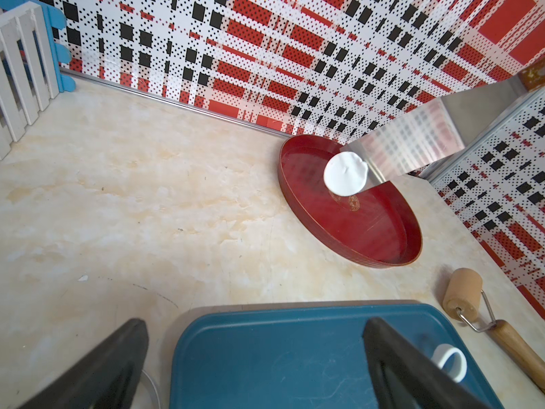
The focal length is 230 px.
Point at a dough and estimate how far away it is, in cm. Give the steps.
Position in the image: (345, 171)
Opposite edges: (329, 160), (361, 189)
Apparent size = sqrt((361 - 329)^2 + (189 - 160)^2) = 43 px
Real size: about 6.4 cm
Depth = focal length * real size / apparent size = 230 * 6.4 / 43 = 34.2 cm
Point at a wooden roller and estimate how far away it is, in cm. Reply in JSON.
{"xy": [461, 296], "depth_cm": 34.2}
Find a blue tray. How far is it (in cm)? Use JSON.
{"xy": [275, 358], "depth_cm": 21.5}
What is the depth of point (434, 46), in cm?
48.0
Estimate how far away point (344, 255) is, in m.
0.339
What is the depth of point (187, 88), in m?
0.472
